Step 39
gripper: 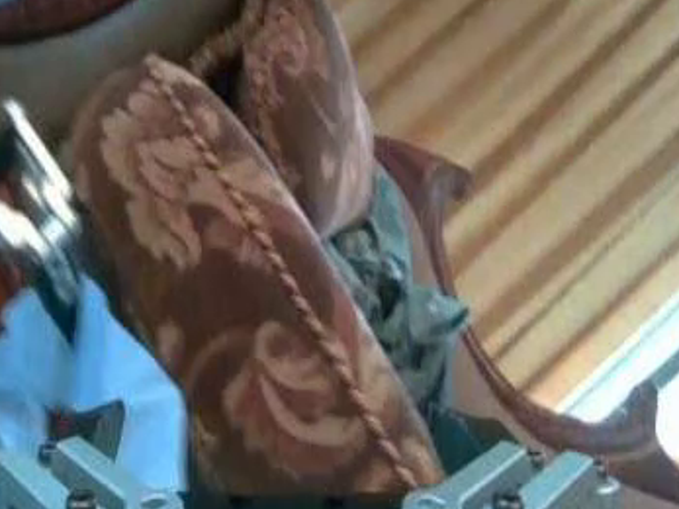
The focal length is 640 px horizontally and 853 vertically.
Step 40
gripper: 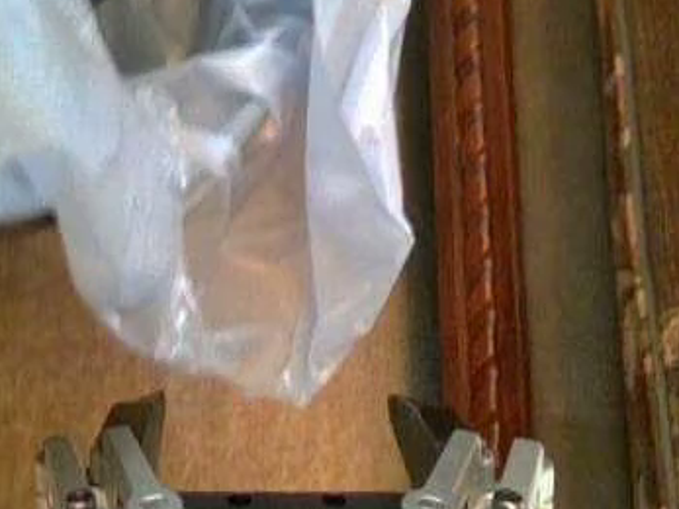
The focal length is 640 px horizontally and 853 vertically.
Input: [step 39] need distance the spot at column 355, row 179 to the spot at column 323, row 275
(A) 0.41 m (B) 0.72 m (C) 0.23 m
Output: (A) 0.41 m
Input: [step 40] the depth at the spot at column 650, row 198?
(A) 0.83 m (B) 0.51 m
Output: (B) 0.51 m
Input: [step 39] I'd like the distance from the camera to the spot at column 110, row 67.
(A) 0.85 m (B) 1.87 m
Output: (A) 0.85 m
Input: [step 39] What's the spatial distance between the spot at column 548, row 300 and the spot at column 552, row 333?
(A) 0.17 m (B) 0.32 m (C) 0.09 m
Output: (C) 0.09 m
